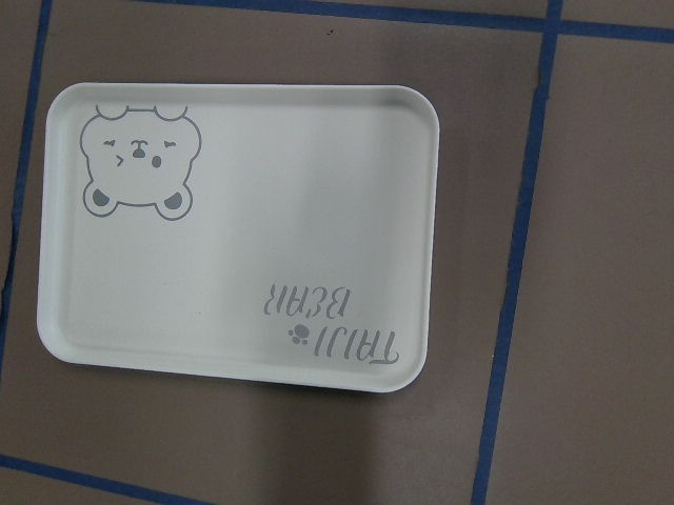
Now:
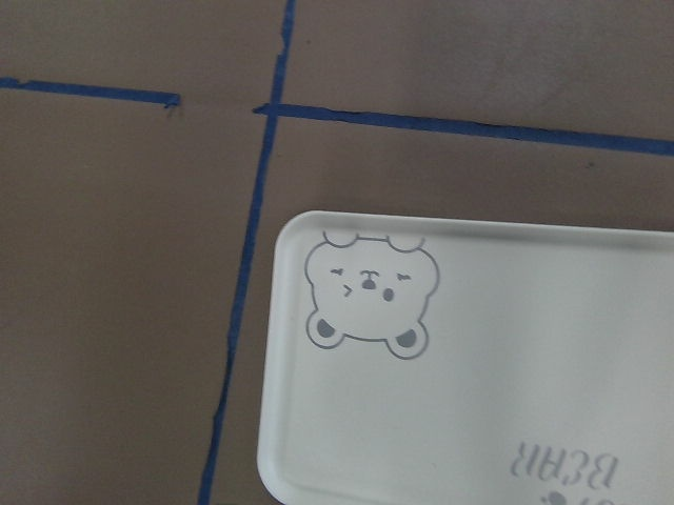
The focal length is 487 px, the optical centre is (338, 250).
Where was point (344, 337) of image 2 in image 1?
[118, 204]
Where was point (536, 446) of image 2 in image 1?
[284, 287]
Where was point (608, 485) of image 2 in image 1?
[342, 314]
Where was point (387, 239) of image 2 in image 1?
[154, 109]
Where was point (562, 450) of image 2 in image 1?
[306, 288]
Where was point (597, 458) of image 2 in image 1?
[334, 291]
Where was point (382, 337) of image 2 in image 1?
[152, 201]
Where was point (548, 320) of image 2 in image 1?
[293, 174]
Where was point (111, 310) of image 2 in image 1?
out of view
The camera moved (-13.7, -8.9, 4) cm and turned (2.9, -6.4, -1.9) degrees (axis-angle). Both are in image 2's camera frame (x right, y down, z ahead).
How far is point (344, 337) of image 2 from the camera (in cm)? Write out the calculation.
Match in image 1: (118, 204)
Lens distortion: small
Corrected for the turn = (118, 204) rotated by (-2.9, 6.4, 1.9) degrees = (182, 224)
Disparity in x = 182 − 344 = -162 px
Pixels from centre = 182 − 338 = -156 px
Depth = (focal length × move right − pixels from centre × move ahead) ÷ disparity = (487 × (-13.7) − (-156) × 4) ÷ (-162) = (-6671.9 − (-624)) ÷ (-162) = -6047.9 ÷ (-162) = 37.3 cm
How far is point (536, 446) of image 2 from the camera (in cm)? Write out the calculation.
Match in image 1: (284, 287)
Lens distortion: small
Corrected for the turn = (284, 287) rotated by (-2.9, 6.4, 1.9) degrees = (337, 311)
Disparity in x = 337 − 536 = -199 px
Pixels from centre = 337 − 338 = -1 px
Depth = (focal length × move right − pixels from centre × move ahead) ÷ disparity = (487 × (-13.7) − (-1) × 4) ÷ (-199) = (-6671.9 − (-4)) ÷ (-199) = -6667.9 ÷ (-199) = 33.5 cm
